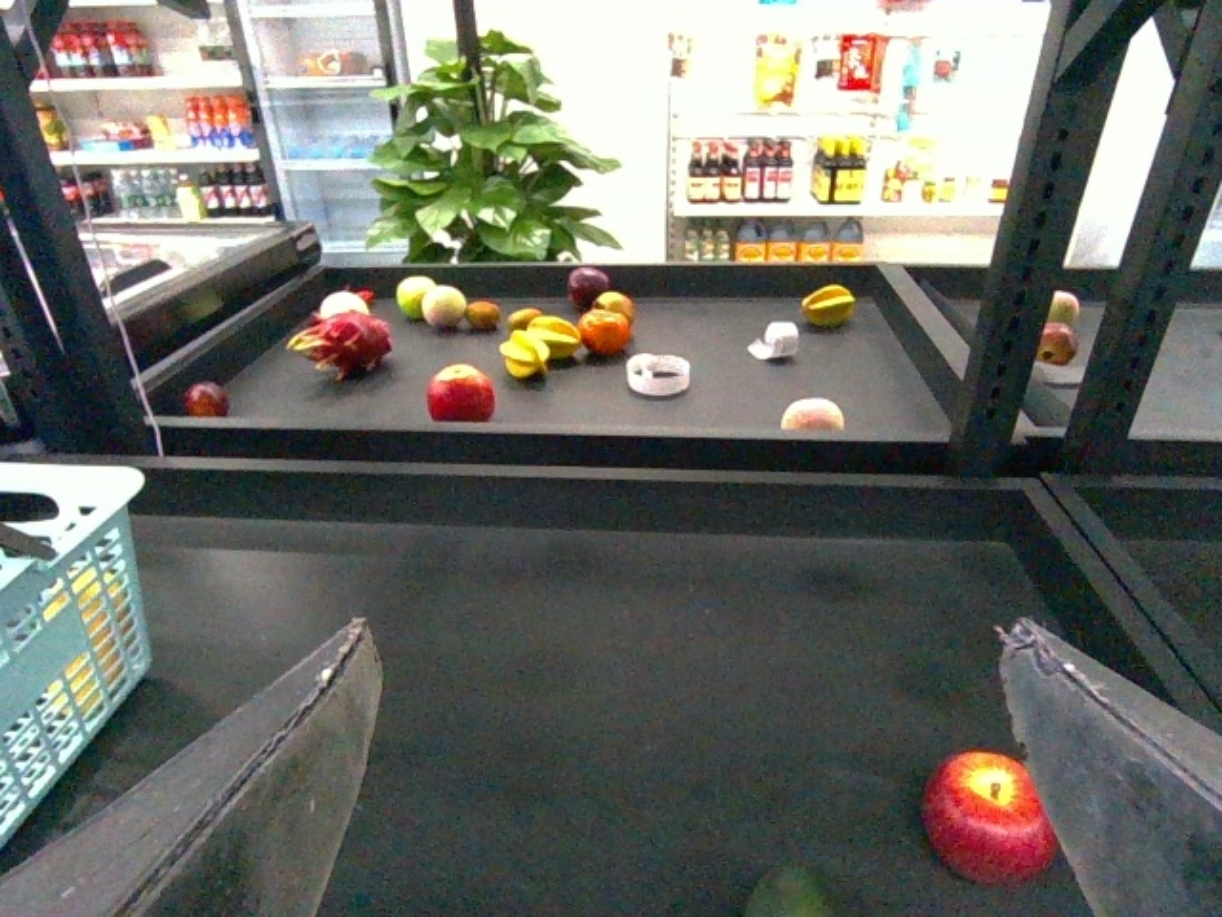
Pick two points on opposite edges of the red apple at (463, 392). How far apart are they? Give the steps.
Physical size: about 9.0 cm
Edge pixels: (428, 392), (493, 392)
Size in the image = 493 - 428 = 65 px
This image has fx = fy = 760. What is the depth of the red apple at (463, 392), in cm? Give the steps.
Depth = focal length * physical size / size in the image = 760 * 9.0 / 65 = 105.2 cm
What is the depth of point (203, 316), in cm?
126.4
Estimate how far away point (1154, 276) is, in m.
0.74
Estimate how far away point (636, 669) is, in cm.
68.8
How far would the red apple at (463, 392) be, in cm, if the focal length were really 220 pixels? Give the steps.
Depth = focal length * physical size / size in the image = 220 * 9.0 / 65 = 30.5 cm
